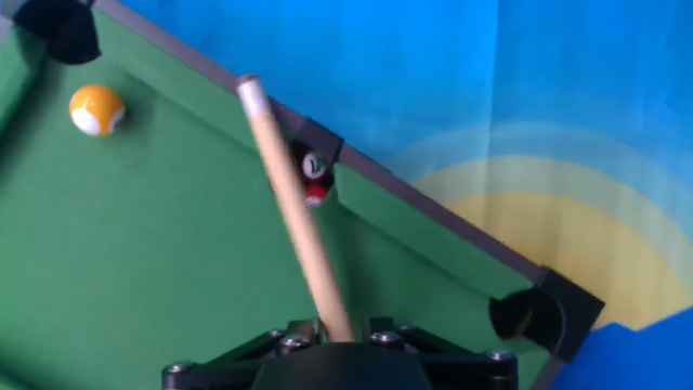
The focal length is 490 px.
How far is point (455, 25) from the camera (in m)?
0.328
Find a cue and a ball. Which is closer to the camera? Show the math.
Cue: pixel (289, 206), depth ≈ 22.3 cm
Ball: pixel (97, 111), depth ≈ 24.7 cm
Compare the depths: 22.3 < 24.7
Closer to the camera: cue
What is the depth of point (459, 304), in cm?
27.8
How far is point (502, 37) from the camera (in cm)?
33.0
